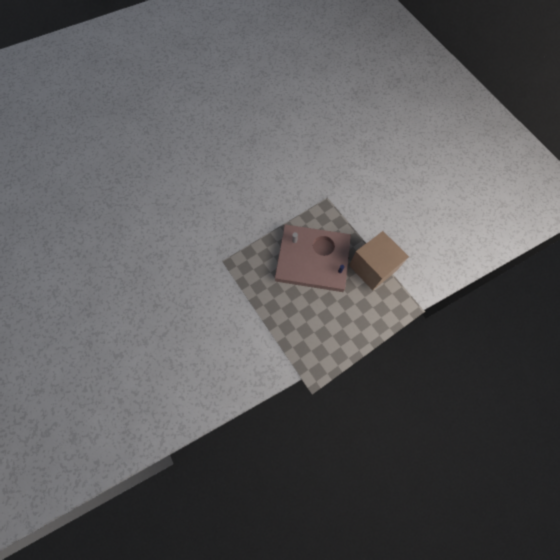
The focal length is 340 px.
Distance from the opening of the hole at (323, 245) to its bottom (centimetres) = 1.3
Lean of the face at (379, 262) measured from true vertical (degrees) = 90
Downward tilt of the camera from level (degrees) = 70
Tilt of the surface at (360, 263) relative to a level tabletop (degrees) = 89
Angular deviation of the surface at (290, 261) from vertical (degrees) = 90
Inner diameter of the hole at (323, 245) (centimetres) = 3.7
